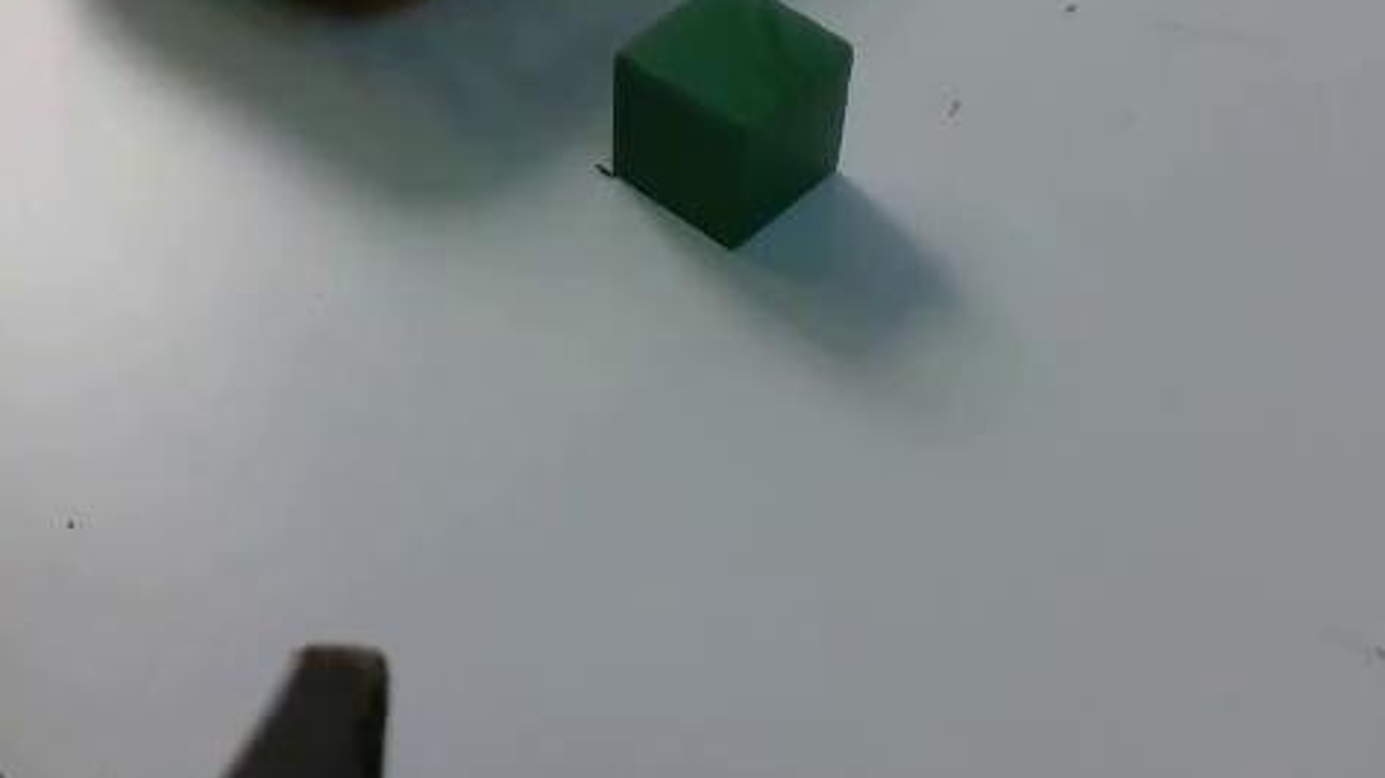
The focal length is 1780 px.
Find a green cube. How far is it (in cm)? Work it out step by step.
Pixel: (735, 83)
Edges: (665, 203), (791, 12)
Apparent size = √((791 - 665)² + (203 - 12)²) = 229 px
Real size ≈ 6.6 cm
Distance from the camera = focal length × real size / apparent size = 1780 × 6.6 / 229 = 51.3 cm
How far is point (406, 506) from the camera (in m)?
0.469
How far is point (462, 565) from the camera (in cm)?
45.6
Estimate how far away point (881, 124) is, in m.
0.560
